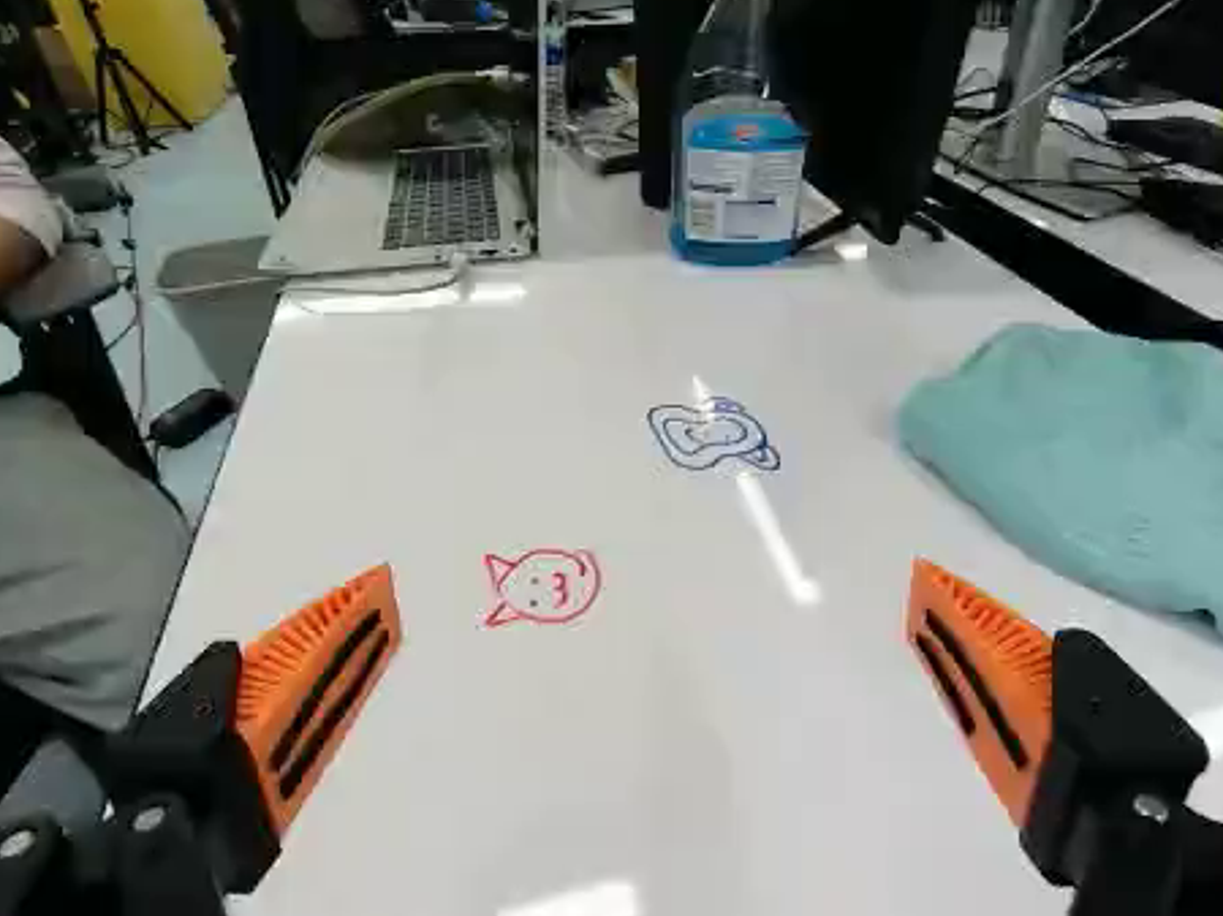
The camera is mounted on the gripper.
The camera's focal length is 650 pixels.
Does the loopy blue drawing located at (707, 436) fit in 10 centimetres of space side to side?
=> yes
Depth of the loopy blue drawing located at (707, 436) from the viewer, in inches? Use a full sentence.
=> The loopy blue drawing located at (707, 436) is at a depth of 15.0 inches.
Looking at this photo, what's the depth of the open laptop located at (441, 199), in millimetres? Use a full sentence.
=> From the lens, the open laptop located at (441, 199) is about 631 millimetres away.
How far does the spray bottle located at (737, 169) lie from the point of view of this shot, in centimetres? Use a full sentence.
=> Seen from the camera, the spray bottle located at (737, 169) lies at a depth of 50.9 centimetres.
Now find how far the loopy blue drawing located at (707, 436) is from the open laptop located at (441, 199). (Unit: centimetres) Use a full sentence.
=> Taking depth into account, the open laptop located at (441, 199) and the loopy blue drawing located at (707, 436) are 41.3 centimetres apart.
